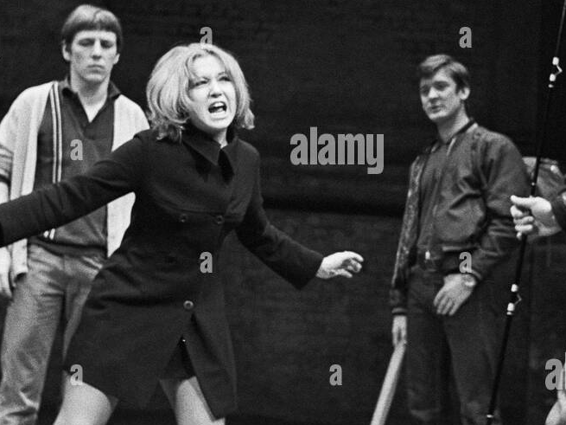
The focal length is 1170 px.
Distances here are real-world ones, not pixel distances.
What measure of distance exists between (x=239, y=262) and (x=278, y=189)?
61 centimetres

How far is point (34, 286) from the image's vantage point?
16.9 ft

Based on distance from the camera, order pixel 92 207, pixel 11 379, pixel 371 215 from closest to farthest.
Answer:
pixel 92 207 → pixel 11 379 → pixel 371 215

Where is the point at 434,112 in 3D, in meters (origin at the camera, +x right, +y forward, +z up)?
(0.75, 5.80, 0.49)

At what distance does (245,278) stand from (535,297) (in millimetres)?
2212

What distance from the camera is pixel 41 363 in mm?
5141

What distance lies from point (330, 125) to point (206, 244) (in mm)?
4863

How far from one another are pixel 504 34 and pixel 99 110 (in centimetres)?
404

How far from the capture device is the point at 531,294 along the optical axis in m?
7.55

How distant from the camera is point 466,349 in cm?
555

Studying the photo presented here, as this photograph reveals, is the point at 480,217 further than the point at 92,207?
Yes

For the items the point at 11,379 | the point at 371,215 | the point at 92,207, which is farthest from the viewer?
the point at 371,215

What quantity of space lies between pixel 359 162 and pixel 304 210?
544 millimetres

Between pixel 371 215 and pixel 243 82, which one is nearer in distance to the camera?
pixel 243 82

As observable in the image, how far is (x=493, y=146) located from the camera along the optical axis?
5700 mm

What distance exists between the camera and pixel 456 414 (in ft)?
28.1

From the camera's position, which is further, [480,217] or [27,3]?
[27,3]

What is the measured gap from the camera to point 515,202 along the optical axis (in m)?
3.96

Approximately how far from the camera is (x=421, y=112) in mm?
8684

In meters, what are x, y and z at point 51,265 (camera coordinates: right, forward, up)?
(-1.00, 5.14, -0.23)

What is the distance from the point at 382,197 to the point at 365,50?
1114 mm

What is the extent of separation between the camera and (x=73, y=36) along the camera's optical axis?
5.23 meters

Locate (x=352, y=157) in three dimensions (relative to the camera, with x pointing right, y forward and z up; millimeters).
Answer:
(522, 8713, 412)
